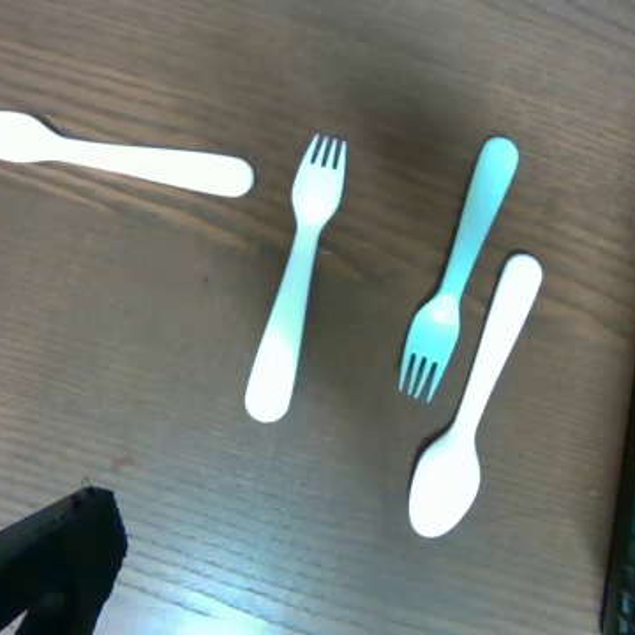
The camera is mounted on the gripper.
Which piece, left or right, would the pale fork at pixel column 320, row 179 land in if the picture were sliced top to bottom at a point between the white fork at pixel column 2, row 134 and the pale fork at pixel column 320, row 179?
Right
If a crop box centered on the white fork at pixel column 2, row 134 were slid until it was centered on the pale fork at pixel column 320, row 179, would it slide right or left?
Right
